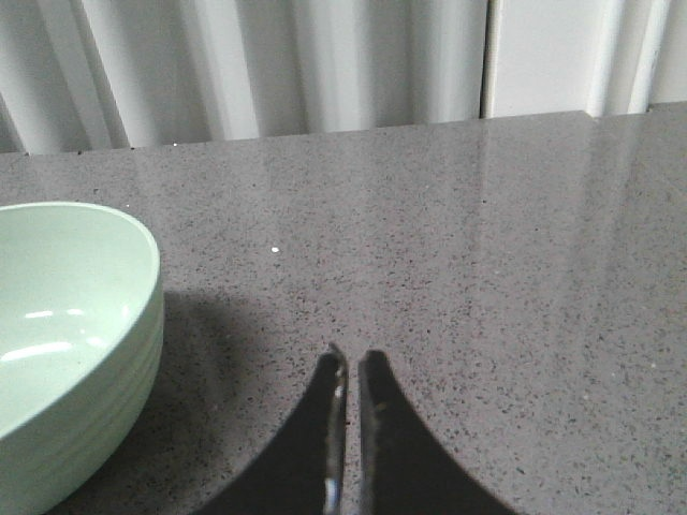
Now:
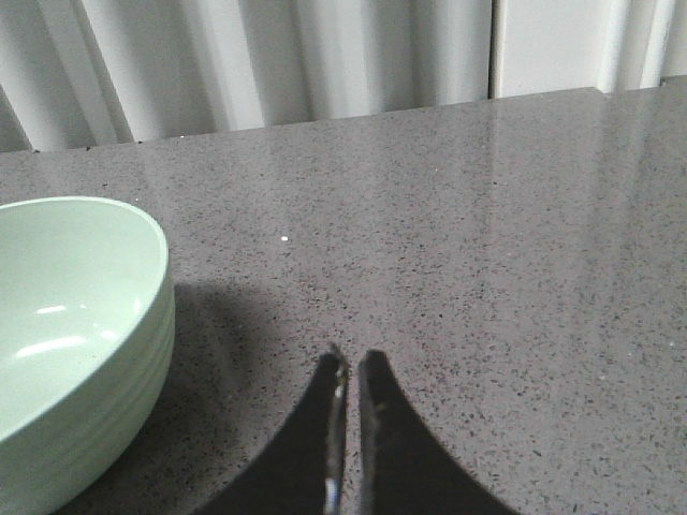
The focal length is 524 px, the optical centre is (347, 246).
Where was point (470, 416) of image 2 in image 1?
[455, 433]
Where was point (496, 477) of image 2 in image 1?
hidden
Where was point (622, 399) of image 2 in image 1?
[604, 419]
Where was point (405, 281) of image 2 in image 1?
[394, 296]
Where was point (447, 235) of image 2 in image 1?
[436, 251]
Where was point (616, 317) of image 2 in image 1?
[600, 337]
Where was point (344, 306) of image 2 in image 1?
[332, 319]
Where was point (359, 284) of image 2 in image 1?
[348, 298]
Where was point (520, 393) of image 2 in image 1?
[504, 410]
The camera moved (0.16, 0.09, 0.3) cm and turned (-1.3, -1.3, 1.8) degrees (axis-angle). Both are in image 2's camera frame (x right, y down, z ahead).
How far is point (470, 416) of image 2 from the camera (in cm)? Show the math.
In image 1: (455, 433)
Lens distortion: small
Without the rotation = (455, 433) rotated by (1.3, 1.3, -1.8) degrees = (472, 417)
Parallax in x = 472 - 470 = 2 px, too small to triangulate
Depth by eye ≈ 27.1 cm
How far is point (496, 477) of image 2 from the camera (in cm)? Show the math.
In image 1: hidden, so can't triangulate
Depth by eye ≈ 24.3 cm
